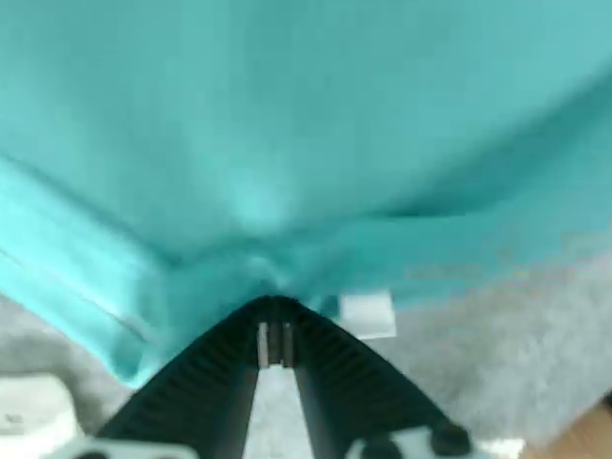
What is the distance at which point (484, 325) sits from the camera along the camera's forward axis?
0.17 meters

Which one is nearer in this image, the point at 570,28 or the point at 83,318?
the point at 570,28

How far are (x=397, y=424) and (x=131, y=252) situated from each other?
7.4cm

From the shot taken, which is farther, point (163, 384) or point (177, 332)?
point (177, 332)

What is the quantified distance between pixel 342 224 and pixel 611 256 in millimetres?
105

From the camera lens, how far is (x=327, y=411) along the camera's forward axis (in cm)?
8.9

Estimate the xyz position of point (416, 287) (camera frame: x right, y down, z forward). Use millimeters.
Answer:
(34, 18, 138)

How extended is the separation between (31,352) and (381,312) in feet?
0.35

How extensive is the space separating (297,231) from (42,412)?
9.4cm

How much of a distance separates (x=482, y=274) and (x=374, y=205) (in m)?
0.05

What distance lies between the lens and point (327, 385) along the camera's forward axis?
3.76 inches

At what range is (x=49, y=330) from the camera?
0.13m

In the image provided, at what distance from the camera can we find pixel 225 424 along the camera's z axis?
0.280ft

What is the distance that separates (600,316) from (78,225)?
0.658ft

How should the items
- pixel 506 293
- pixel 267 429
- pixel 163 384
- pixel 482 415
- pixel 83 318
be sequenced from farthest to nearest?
pixel 482 415
pixel 267 429
pixel 506 293
pixel 83 318
pixel 163 384

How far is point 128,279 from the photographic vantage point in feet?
0.38

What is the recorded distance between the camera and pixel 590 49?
0.332ft

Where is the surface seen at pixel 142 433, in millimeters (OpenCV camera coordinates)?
(-29, 37, 80)

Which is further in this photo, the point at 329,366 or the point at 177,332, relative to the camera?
the point at 177,332

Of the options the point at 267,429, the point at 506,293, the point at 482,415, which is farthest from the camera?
the point at 482,415

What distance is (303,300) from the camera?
0.430 feet

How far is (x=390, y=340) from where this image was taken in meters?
0.17

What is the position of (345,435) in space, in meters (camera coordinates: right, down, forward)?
(0.007, 0.038, 0.082)
